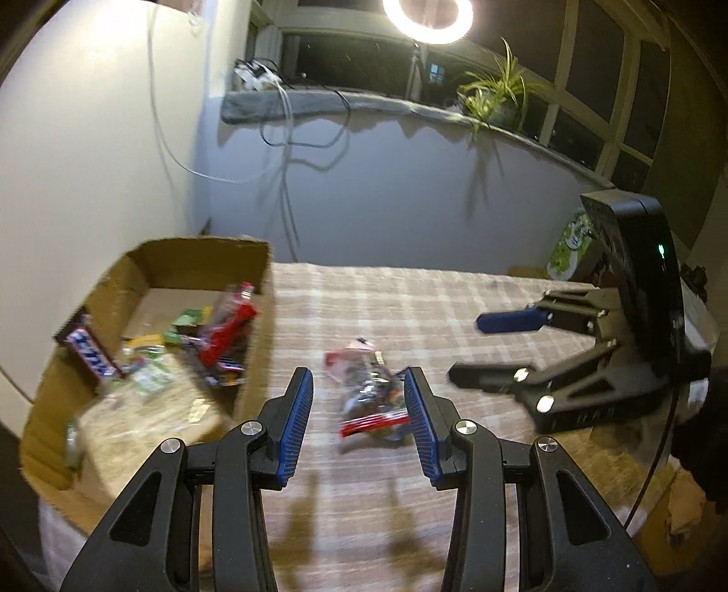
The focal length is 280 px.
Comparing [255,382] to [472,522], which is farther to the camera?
[255,382]

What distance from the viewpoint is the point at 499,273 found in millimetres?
908

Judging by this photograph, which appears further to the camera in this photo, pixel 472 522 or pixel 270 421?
pixel 270 421

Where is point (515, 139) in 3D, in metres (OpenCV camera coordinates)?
(0.430, -0.449, 0.582)

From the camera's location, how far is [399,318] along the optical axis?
28.6 cm

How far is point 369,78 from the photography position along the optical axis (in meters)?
1.031

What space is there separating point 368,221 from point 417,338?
52.0 cm

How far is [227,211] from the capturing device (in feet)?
2.129

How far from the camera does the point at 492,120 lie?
1.812 ft

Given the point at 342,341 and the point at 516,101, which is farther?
the point at 516,101

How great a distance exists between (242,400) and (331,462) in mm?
83

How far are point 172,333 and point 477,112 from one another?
0.718 m

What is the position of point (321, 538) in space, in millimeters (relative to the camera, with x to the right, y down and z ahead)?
(-24, 148, 129)

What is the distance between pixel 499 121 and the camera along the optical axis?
555 mm

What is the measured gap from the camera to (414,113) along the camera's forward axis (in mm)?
532

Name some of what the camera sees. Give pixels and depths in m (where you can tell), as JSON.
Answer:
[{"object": "cardboard box", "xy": [255, 273], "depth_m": 0.264}, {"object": "green bag", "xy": [571, 246], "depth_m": 0.756}, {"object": "plant", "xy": [496, 91], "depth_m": 0.502}, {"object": "candy bar", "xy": [88, 350]}, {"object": "red packet", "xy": [227, 332], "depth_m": 0.176}]

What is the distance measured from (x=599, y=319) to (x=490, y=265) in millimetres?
807

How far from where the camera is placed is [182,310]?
24.4cm
